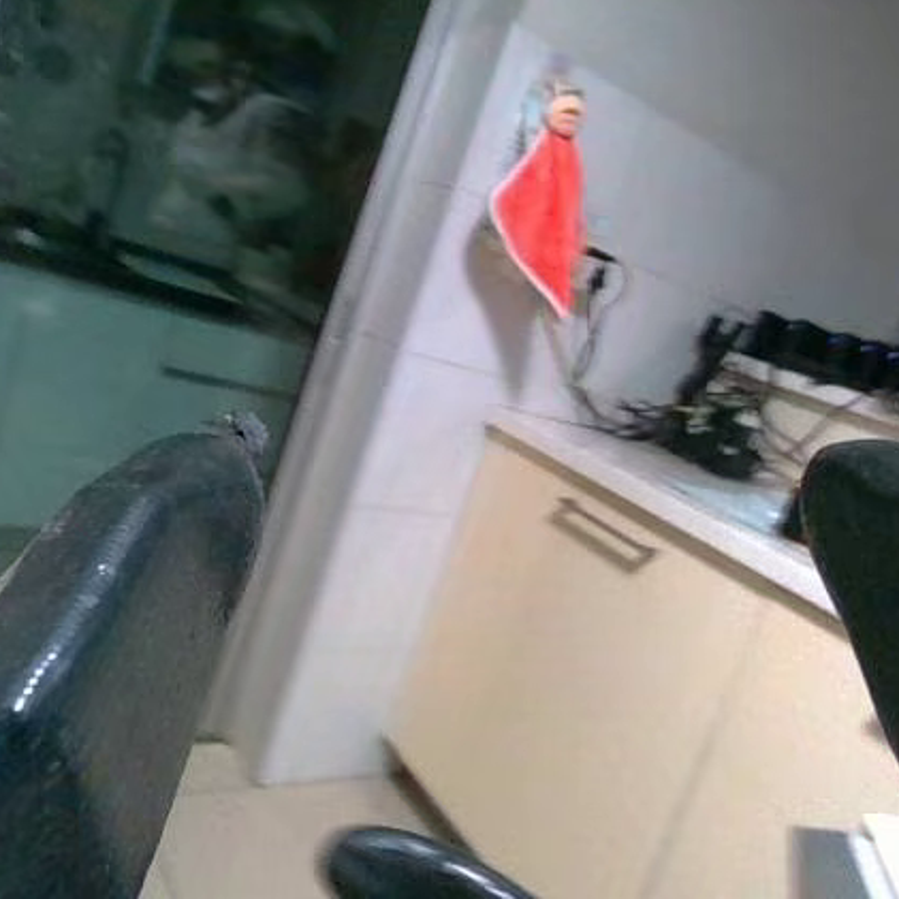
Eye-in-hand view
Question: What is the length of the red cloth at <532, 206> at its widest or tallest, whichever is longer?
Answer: 19.2 cm

